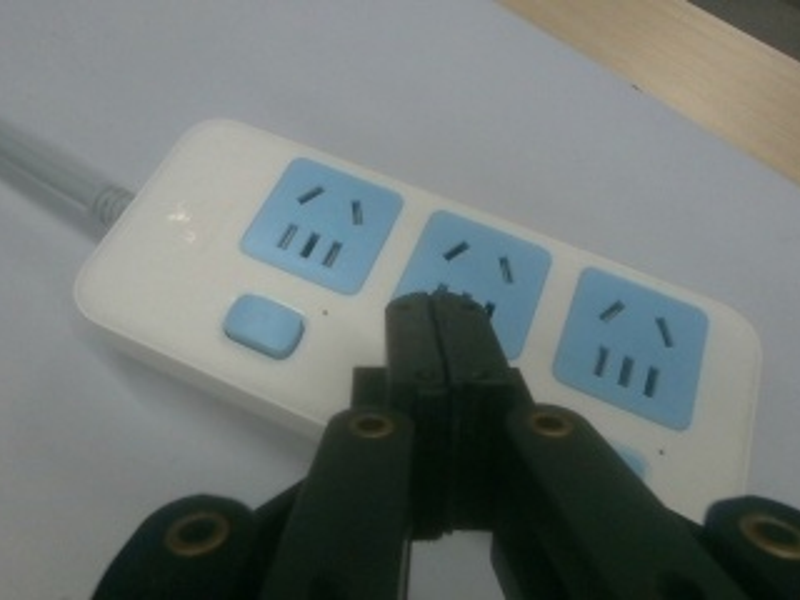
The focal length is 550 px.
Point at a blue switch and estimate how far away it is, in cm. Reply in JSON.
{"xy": [263, 326], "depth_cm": 13.1}
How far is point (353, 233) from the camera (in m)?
0.144
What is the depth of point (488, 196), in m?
0.187
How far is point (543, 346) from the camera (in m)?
0.133
